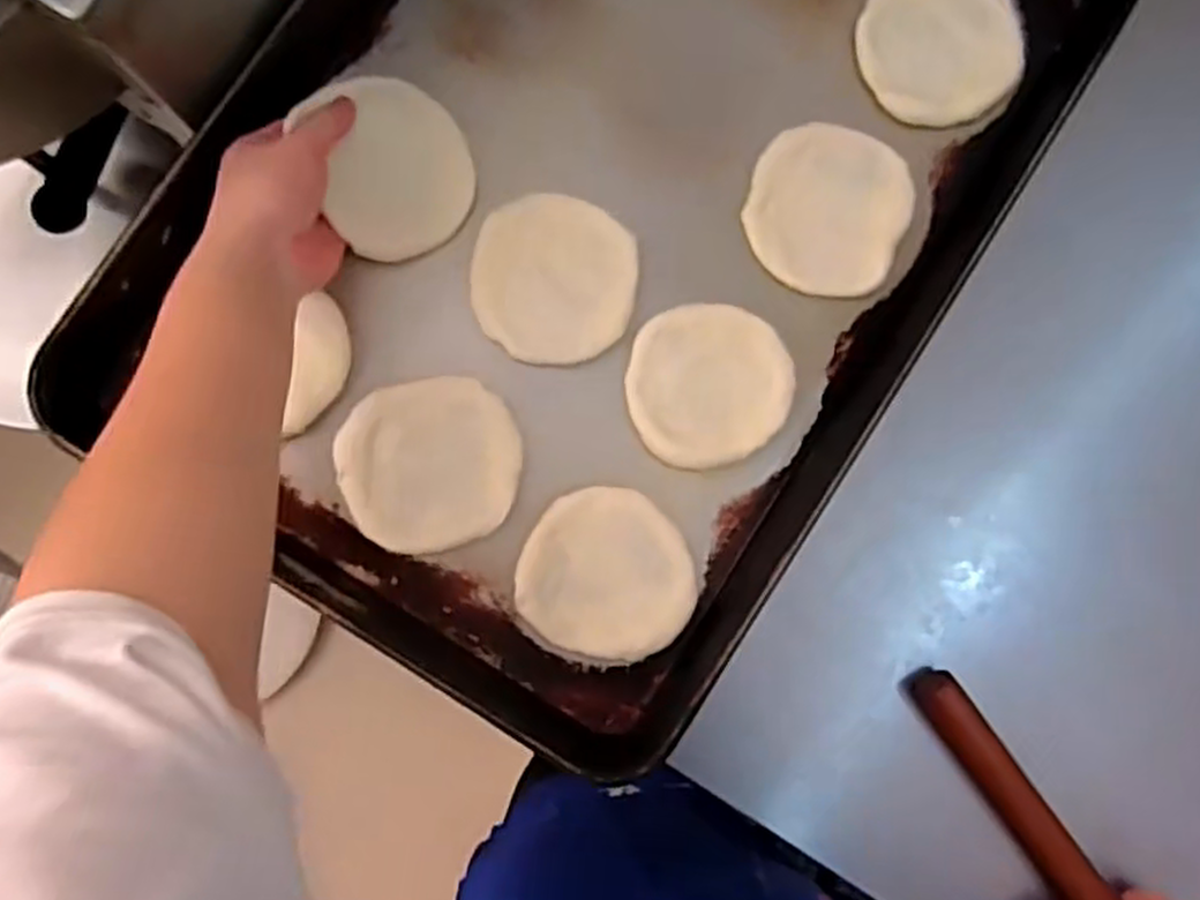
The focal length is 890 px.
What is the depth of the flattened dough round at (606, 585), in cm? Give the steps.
Edge pixels: (514, 574), (696, 574)
Real size ≈ 10.8 cm
Size in the image = 696 − 514 = 182 px
Distance = focal length × real size / size in the image = 890 × 10.8 / 182 = 52.8 cm
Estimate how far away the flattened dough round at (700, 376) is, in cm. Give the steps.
Edge pixels: (624, 384), (796, 384)
Real size ≈ 10.5 cm
Size in the image = 796 − 624 = 172 px
Distance = focal length × real size / size in the image = 890 × 10.5 / 172 = 54.3 cm
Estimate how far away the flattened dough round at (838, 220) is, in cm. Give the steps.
Edge pixels: (828, 123), (828, 298)
Real size ≈ 10.8 cm
Size in the image = 298 − 123 = 175 px
Distance = focal length × real size / size in the image = 890 × 10.8 / 175 = 54.9 cm
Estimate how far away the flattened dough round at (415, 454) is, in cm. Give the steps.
Edge pixels: (334, 465), (522, 465)
Real size ≈ 11.1 cm
Size in the image = 522 − 334 = 188 px
Distance = focal length × real size / size in the image = 890 × 11.1 / 188 = 52.5 cm
